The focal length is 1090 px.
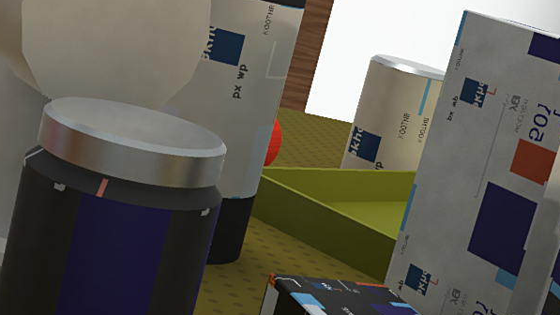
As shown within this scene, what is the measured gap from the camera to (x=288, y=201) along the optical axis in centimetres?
72.0

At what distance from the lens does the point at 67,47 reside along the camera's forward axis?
1.423 ft

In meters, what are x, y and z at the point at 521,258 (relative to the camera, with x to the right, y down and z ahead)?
(0.119, 0.050, 0.536)

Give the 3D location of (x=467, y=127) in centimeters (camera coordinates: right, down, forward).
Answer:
(9.8, -1.6, 56.9)

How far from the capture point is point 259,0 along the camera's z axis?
0.582m

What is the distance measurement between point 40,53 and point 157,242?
106 millimetres

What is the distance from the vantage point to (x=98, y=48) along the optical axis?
0.441m

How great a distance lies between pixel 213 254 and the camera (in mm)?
616

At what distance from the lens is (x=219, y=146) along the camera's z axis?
15.12 inches

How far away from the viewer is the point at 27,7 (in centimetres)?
42.0

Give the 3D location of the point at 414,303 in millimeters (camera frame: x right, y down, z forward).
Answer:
(73, 79, 589)

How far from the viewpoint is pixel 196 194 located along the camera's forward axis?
1.234 feet

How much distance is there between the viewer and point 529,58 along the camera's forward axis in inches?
21.31
